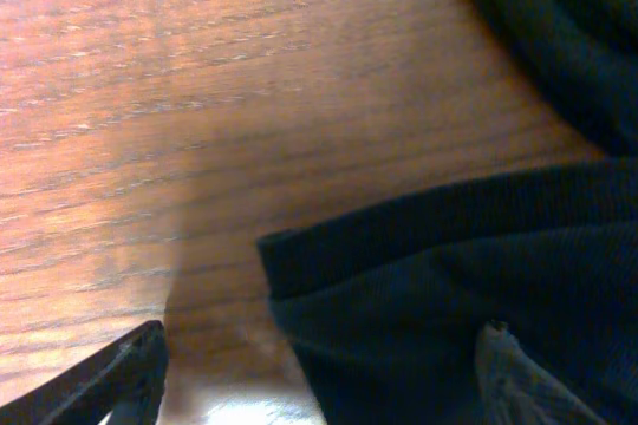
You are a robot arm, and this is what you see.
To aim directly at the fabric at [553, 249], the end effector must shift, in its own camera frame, up.
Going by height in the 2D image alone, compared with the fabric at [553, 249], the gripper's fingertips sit lower.
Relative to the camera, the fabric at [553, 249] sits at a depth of 0.090 m.
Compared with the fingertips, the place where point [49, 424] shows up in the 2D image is lower.
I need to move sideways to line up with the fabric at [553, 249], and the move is 0.056 m right.
